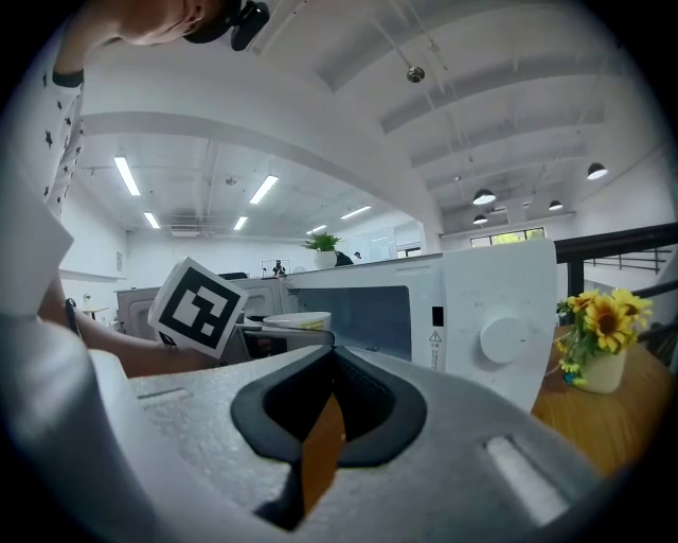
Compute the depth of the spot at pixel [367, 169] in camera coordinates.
1.98 metres
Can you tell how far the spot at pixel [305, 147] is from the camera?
1.28 metres
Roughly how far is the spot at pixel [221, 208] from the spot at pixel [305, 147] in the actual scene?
4.26 metres
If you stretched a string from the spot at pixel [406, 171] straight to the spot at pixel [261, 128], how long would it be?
3.14 metres
